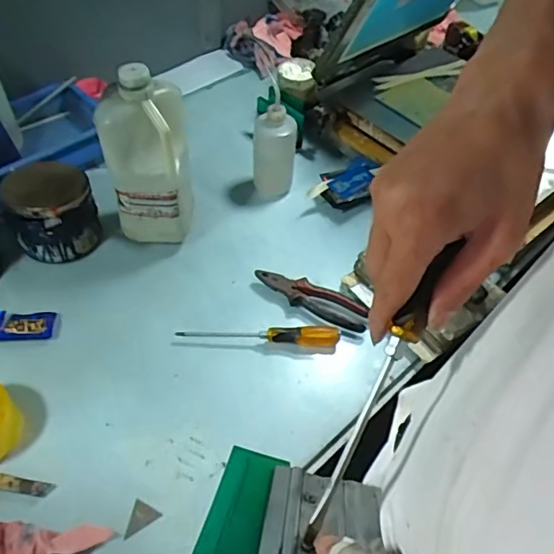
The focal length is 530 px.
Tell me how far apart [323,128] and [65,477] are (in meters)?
0.756

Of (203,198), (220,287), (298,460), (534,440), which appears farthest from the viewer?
(203,198)

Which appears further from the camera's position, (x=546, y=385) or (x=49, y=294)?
(x=49, y=294)

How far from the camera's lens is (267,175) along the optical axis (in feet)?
3.136

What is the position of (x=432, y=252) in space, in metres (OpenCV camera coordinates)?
(0.082, -0.013, 0.282)

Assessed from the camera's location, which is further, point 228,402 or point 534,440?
point 228,402

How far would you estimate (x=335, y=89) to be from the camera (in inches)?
48.90

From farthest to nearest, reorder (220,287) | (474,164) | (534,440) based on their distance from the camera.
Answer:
(220,287) → (474,164) → (534,440)

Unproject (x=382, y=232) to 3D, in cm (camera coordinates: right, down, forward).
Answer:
(5.9, -2.5, 29.8)

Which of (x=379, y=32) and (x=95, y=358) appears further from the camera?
(x=379, y=32)

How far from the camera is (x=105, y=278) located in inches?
34.25

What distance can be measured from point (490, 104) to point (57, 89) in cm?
106.6

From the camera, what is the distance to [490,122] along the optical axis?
27.6 cm

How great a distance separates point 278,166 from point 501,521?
781 millimetres

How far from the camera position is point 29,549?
2.010 ft

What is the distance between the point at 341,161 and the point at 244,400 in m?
0.540

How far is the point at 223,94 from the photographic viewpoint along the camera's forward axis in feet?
4.197

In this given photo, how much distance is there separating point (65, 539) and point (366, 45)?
3.110 feet

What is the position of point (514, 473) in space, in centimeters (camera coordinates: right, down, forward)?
(10.5, 8.7, 23.6)

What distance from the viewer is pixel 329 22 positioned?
1081mm

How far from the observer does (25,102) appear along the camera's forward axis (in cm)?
106.5

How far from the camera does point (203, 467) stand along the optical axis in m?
0.693

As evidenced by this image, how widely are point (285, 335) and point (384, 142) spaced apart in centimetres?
46.2
